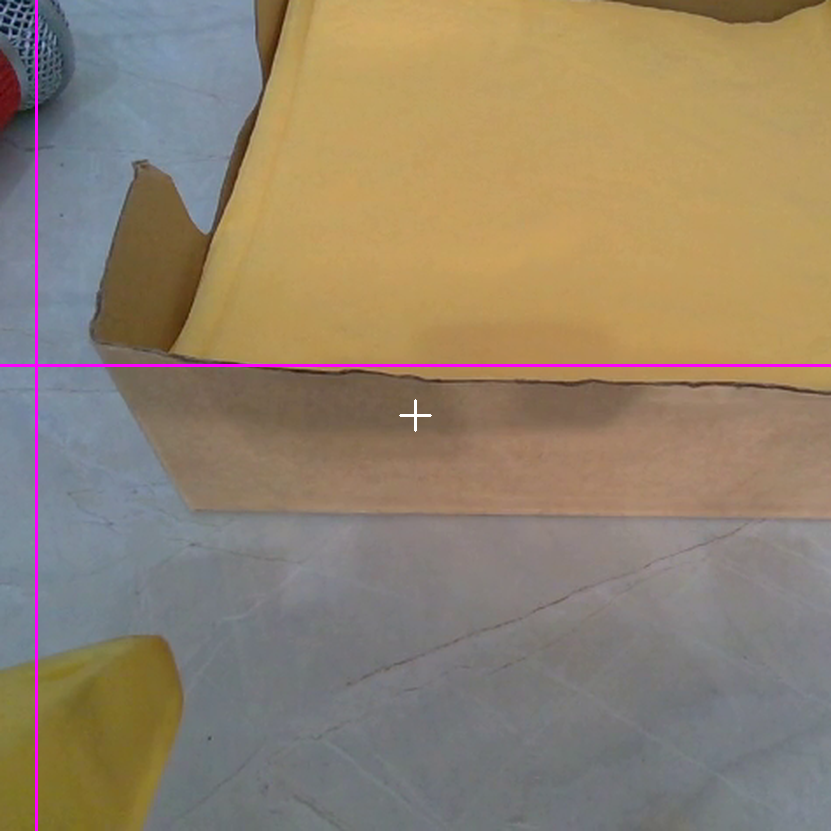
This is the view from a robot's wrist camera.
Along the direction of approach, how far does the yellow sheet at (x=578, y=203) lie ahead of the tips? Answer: About 131 mm
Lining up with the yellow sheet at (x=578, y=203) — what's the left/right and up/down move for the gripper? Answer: 17 mm to the right, then 41 mm up
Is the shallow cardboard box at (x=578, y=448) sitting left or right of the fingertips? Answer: Right
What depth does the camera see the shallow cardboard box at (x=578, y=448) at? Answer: About 135 mm
